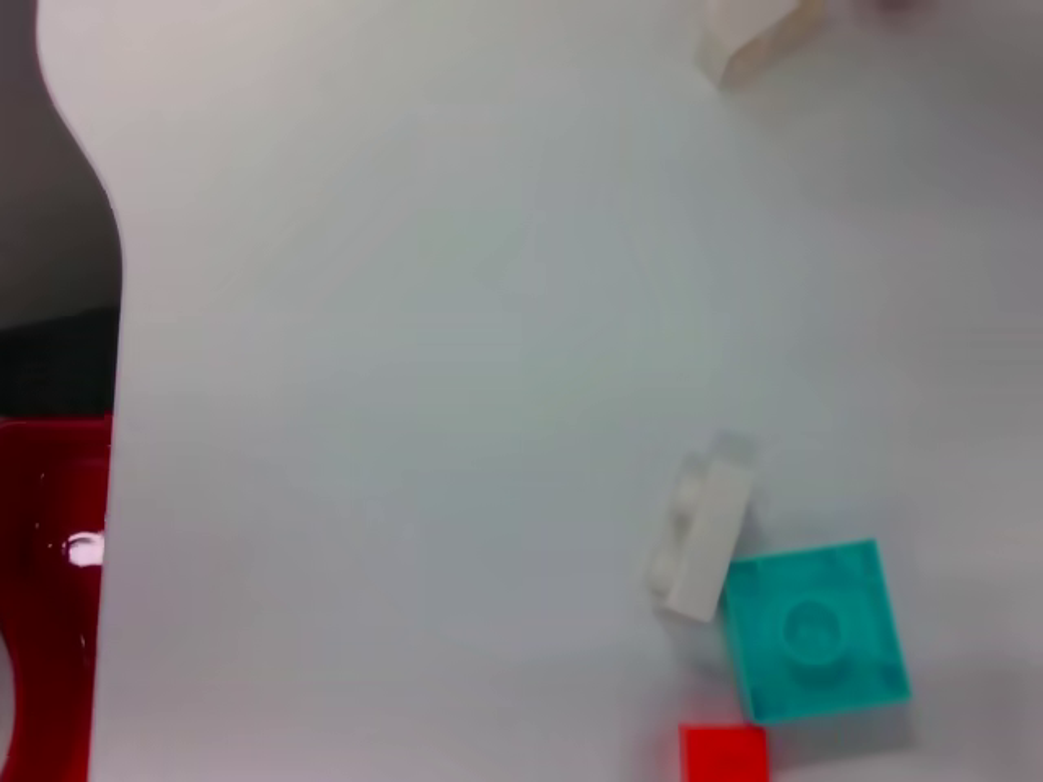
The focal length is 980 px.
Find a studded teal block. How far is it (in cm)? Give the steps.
Pixel: (815, 632)
Edges: (727, 645), (894, 619)
Size in pixels = sqrt((894 - 727)^2 + (645 - 619)^2) = 169 px
Actual size ≈ 3.3 cm
Depth = focal length * actual size / size in pixels = 980 * 3.3 / 169 = 19.1 cm
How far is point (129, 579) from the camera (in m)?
0.206
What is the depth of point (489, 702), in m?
0.201
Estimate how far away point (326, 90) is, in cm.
23.1
